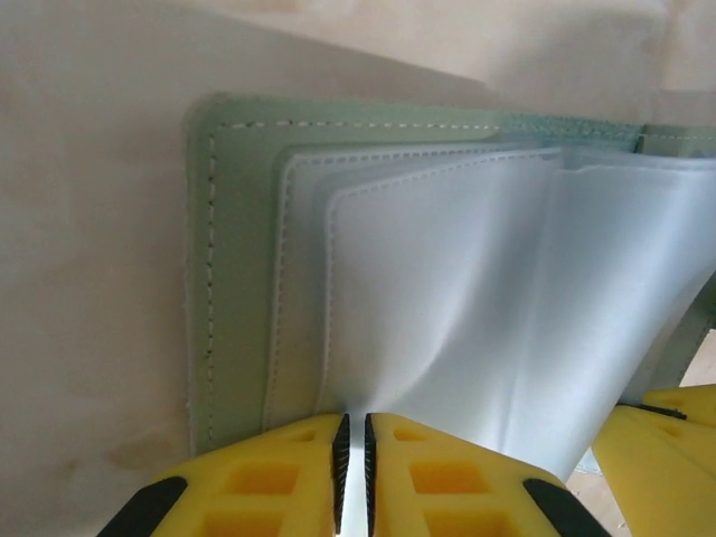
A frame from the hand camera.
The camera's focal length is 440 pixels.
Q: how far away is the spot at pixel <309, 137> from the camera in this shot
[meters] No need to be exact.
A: 0.07 m
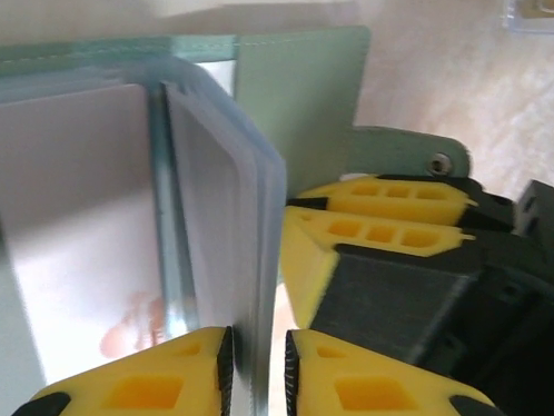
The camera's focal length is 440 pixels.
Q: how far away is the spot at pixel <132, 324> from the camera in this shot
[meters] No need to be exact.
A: 0.13 m
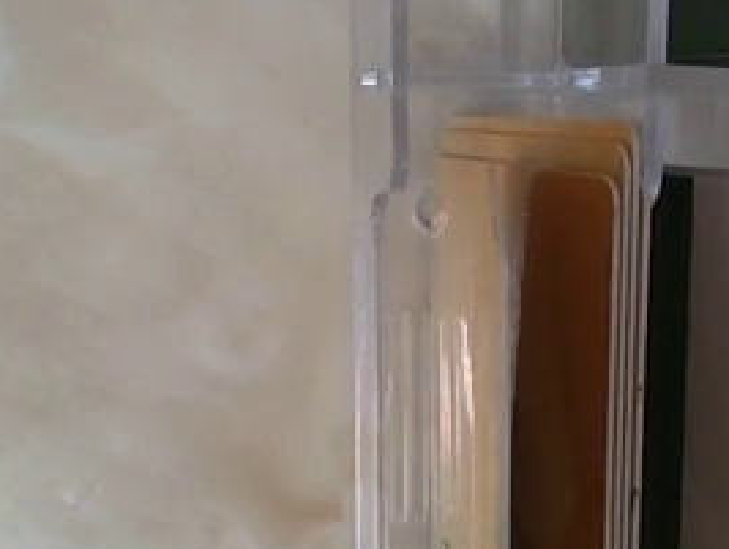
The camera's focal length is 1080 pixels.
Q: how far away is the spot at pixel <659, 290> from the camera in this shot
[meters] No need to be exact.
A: 0.11 m
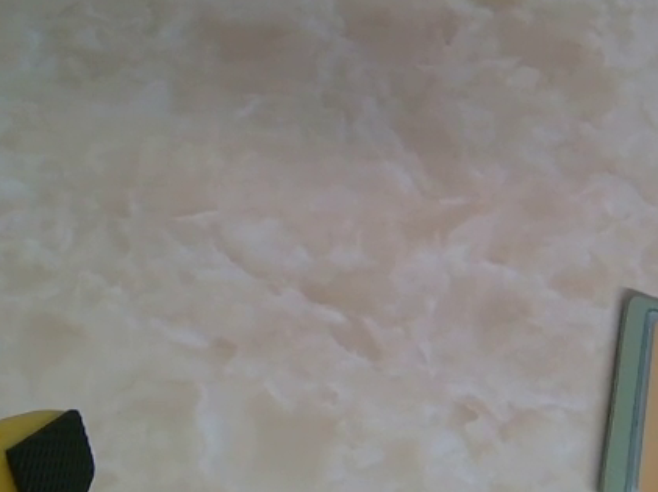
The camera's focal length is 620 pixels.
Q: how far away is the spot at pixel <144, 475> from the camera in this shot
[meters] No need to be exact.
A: 0.29 m
